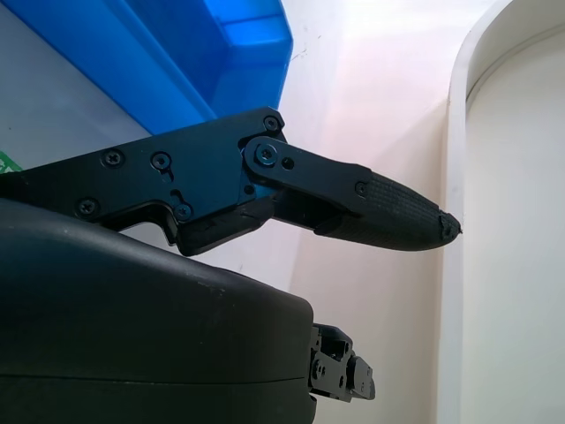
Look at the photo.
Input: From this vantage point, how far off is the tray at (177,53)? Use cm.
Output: 30.0 cm
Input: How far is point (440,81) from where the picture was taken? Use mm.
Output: 797 mm
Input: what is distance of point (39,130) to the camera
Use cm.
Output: 19.7 cm
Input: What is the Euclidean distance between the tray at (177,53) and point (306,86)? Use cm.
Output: 35.2 cm
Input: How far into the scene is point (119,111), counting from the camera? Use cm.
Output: 24.9 cm
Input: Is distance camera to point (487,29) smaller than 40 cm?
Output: no
